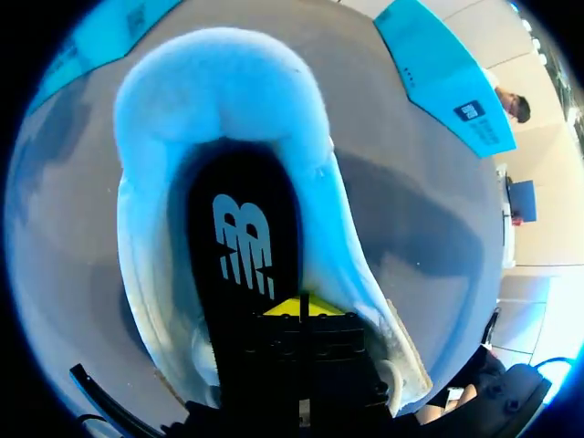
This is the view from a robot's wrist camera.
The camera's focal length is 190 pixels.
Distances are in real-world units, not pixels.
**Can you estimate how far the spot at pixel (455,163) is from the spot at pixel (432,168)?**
4.3 inches

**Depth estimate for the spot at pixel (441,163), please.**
9.3 inches

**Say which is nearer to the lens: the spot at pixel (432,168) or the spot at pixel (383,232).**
the spot at pixel (383,232)

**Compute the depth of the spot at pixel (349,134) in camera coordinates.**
6.7 inches

